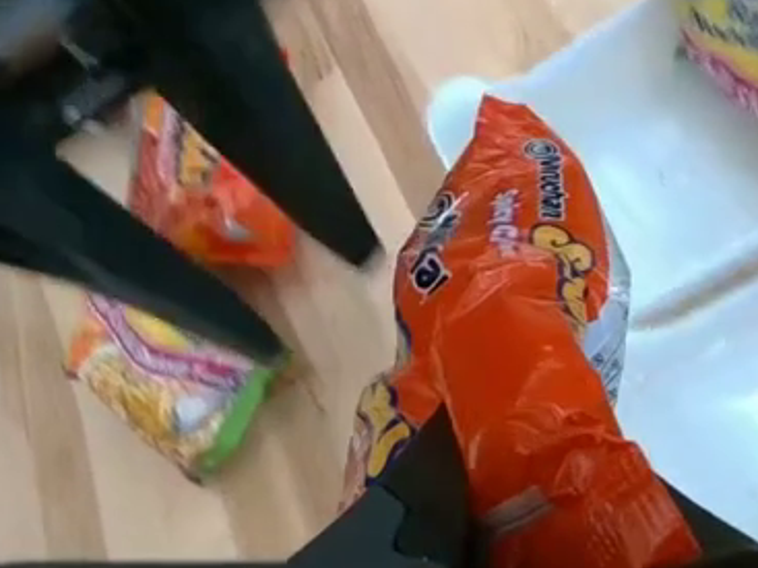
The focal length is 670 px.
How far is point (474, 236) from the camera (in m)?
0.13
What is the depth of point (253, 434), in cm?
39.6
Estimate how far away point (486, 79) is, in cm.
40.4
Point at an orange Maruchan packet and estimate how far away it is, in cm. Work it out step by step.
Location: (201, 205)
Edge pixels: (139, 147), (267, 268)
Apparent size = √((267 − 139)² + (268 − 147)²) = 176 px
Actual size ≈ 11.5 cm
Distance = focal length × actual size / apparent size = 670 × 11.5 / 176 = 43.8 cm
